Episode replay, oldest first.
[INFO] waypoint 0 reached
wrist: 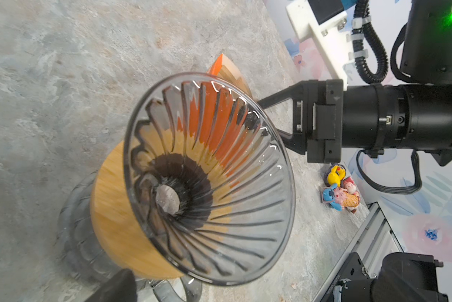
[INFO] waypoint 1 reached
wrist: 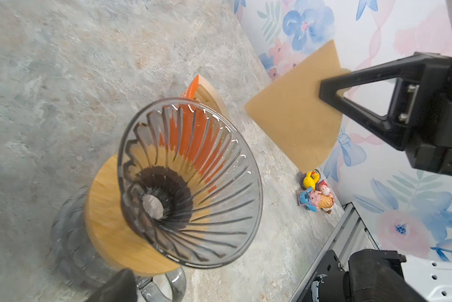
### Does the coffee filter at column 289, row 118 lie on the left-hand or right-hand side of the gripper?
Right.

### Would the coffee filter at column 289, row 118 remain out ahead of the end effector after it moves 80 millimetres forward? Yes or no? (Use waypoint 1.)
Yes.

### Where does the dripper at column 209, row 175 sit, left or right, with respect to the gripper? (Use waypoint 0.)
Left.

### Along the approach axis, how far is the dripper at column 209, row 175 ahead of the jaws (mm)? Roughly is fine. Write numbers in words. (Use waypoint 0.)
One hundred five millimetres.

